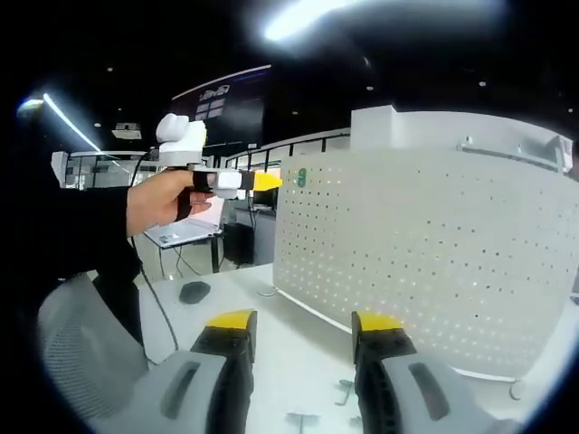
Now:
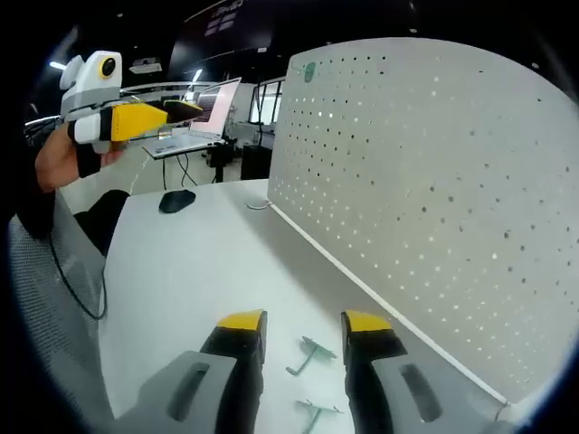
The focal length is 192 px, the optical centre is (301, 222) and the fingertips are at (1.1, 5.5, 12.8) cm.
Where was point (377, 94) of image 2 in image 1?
[353, 193]
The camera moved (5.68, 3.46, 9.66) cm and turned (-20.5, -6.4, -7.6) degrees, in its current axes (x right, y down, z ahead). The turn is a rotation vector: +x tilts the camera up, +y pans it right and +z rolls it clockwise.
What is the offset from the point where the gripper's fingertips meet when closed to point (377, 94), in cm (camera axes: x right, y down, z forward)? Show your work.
In image 1: (353, 193)
Lens distortion: too large to triangulate
Depth ≈ 19.4 cm
Right of the camera ≈ 9.9 cm
Down from the camera ≈ -16.6 cm
Offset = (right, down, depth) - fingertips = (9.9, -16.6, 19.4) - (1.1, 5.5, 12.8) = (8.8, -22.1, 6.6) cm
Is that point where the fingertips would close? no
